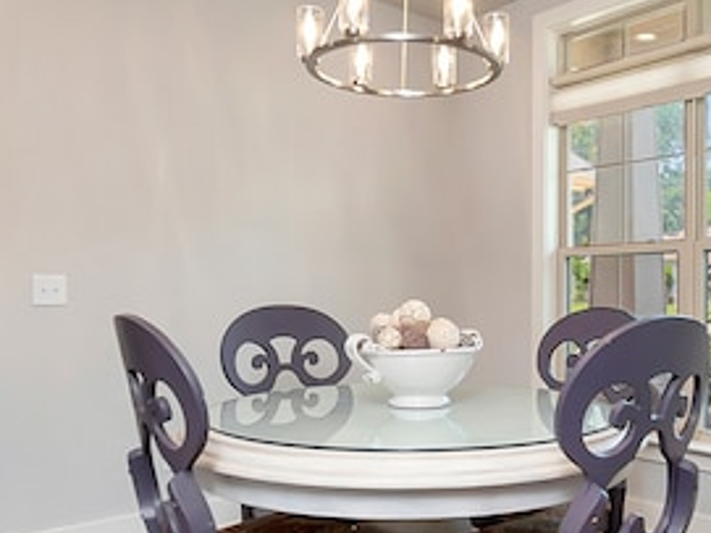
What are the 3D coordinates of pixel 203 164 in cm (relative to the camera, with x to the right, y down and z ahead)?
(-67, -46, 358)

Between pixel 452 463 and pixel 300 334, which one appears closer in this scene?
pixel 452 463

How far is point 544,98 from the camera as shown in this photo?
3.85 meters

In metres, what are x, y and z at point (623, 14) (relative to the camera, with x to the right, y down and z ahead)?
(1.31, -1.22, 3.59)

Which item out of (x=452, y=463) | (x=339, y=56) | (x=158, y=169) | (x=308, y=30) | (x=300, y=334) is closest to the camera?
(x=452, y=463)

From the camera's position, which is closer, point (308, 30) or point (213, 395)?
point (308, 30)

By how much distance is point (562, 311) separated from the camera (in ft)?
12.6

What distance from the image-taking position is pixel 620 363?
1.39 m

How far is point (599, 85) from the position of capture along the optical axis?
3625mm

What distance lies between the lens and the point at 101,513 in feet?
10.7

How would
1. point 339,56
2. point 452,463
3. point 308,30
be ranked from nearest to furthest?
point 452,463 < point 308,30 < point 339,56

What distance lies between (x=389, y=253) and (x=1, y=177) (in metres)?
1.90

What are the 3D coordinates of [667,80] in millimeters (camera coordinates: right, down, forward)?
(1423, -841, 3305)

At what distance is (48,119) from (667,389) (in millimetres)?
2638

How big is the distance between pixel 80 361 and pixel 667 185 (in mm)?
2664

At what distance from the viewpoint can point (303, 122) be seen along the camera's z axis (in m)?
3.87

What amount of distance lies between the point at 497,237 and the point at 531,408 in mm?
2088

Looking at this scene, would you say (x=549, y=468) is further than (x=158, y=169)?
No

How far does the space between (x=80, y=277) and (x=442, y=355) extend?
71.3 inches

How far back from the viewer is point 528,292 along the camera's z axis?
3900 mm

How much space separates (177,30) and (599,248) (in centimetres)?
221

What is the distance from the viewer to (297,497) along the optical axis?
5.55 ft

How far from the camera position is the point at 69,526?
3.19 m
